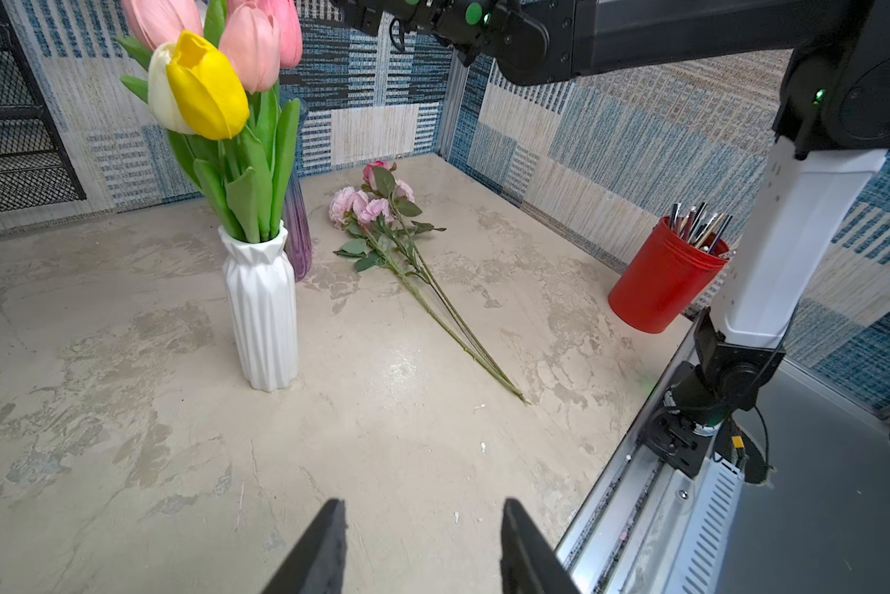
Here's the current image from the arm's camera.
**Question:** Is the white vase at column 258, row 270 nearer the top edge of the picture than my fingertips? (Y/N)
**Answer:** Y.

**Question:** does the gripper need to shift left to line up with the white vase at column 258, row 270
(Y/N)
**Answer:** Y

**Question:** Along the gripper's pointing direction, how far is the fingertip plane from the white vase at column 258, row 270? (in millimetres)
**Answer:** The fingertips would draw level with the white vase at column 258, row 270 after a forward move of 223 millimetres.

